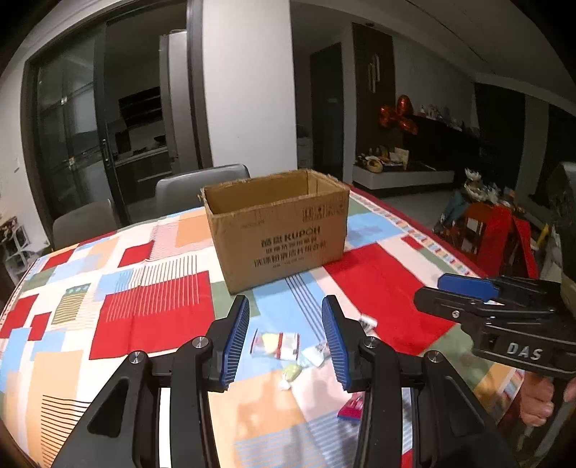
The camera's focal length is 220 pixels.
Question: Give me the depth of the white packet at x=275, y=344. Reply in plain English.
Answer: The range from the camera to the white packet at x=275, y=344 is 27.8 centimeters.

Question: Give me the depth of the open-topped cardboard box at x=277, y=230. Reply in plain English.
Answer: The range from the camera to the open-topped cardboard box at x=277, y=230 is 33.7 centimeters.

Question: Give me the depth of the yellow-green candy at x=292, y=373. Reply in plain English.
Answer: The range from the camera to the yellow-green candy at x=292, y=373 is 24.0 centimeters.

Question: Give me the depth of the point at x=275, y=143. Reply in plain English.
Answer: The range from the camera to the point at x=275, y=143 is 141.1 centimeters.

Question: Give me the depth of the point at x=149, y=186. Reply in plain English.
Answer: The range from the camera to the point at x=149, y=186 is 285.6 centimeters.

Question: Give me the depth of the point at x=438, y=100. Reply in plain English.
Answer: The range from the camera to the point at x=438, y=100 is 231.5 centimeters.

